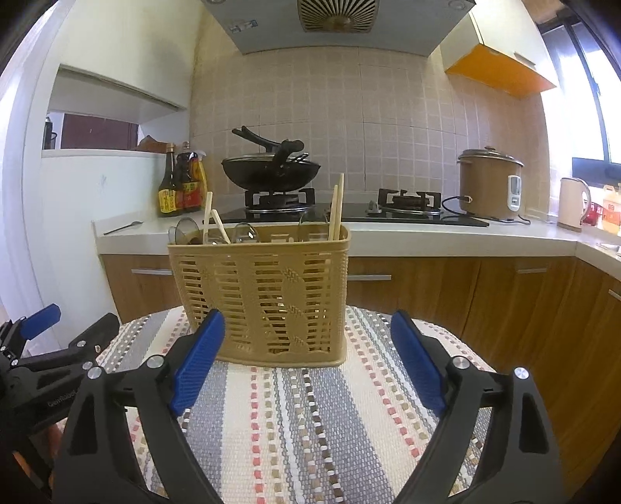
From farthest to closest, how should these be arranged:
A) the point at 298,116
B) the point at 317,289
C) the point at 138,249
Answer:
the point at 298,116
the point at 138,249
the point at 317,289

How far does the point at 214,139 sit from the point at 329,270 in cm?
101.4

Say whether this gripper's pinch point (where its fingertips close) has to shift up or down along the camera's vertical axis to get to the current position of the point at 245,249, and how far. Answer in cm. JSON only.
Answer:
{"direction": "up", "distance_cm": 3.9}

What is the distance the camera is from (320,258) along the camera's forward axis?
0.203m

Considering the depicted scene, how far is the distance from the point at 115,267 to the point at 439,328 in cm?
75.5

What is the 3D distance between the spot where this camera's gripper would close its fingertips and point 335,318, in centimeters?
10.4

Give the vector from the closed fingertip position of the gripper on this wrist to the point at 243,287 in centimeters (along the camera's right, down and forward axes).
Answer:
(-6.3, -0.4, 8.8)

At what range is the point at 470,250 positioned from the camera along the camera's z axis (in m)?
0.413

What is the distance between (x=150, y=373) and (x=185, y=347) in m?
0.019

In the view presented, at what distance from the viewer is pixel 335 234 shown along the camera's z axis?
0.250m

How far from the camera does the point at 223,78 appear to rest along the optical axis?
0.851 meters

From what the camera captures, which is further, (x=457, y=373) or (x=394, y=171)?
(x=394, y=171)

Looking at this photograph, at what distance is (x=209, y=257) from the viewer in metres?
0.210

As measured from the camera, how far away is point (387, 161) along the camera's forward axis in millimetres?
927

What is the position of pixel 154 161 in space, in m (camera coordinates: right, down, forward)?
(-0.590, -0.348, 0.726)

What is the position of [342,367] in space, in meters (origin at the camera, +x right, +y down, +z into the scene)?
(0.037, 0.127, 0.242)

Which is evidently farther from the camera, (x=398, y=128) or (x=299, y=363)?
(x=398, y=128)

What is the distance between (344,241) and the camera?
200 millimetres

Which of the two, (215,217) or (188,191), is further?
(188,191)

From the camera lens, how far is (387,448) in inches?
5.47

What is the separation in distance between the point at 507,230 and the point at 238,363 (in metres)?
0.644

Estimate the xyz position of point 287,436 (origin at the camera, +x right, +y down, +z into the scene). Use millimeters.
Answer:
(-19, 157, 160)

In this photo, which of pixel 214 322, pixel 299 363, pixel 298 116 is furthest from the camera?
pixel 298 116

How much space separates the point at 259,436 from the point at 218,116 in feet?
3.764

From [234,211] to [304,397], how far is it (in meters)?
0.602

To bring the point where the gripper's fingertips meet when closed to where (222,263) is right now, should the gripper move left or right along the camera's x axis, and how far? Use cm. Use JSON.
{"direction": "left", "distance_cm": 8.1}

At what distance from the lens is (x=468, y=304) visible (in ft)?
1.548
